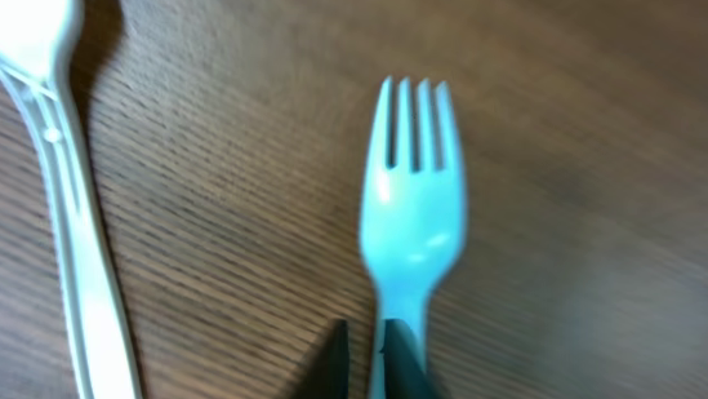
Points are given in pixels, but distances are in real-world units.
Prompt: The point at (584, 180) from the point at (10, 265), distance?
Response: around 6.0 inches

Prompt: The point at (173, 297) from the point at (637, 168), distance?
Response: around 5.3 inches

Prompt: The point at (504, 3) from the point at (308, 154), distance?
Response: around 2.6 inches

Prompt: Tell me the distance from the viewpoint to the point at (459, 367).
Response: around 4.7 inches

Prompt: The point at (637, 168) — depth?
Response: around 4.7 inches

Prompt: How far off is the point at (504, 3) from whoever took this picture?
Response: around 4.4 inches

